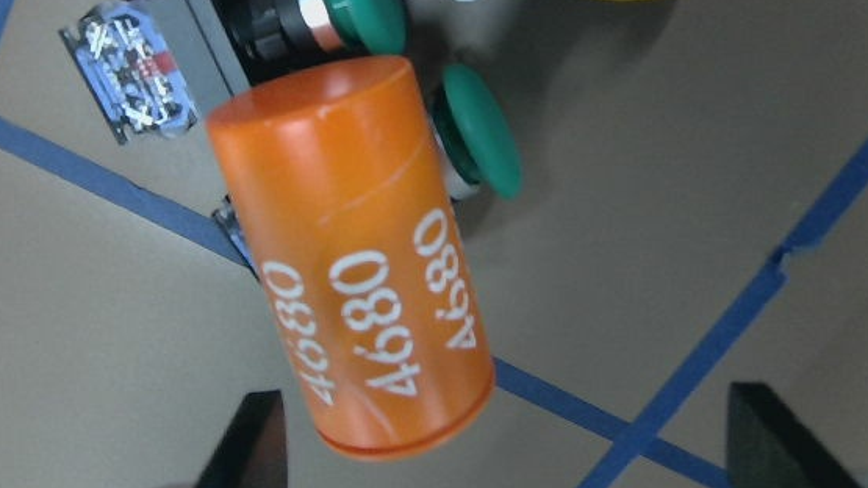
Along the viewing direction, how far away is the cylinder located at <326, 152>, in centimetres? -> 13.4 centimeters
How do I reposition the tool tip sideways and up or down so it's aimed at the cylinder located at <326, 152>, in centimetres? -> Left by 3.4 centimeters, then up by 5.8 centimeters
